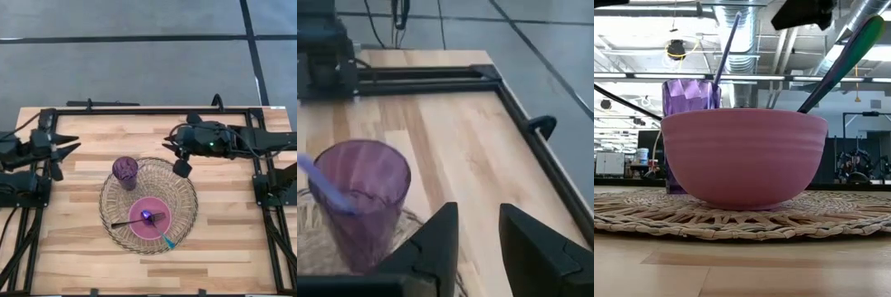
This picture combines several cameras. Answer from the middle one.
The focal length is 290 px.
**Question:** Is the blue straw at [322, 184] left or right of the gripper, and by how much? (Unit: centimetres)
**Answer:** For the blue straw at [322, 184]: 12 centimetres to the left.

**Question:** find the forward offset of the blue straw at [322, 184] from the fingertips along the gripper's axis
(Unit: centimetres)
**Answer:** 13 centimetres.

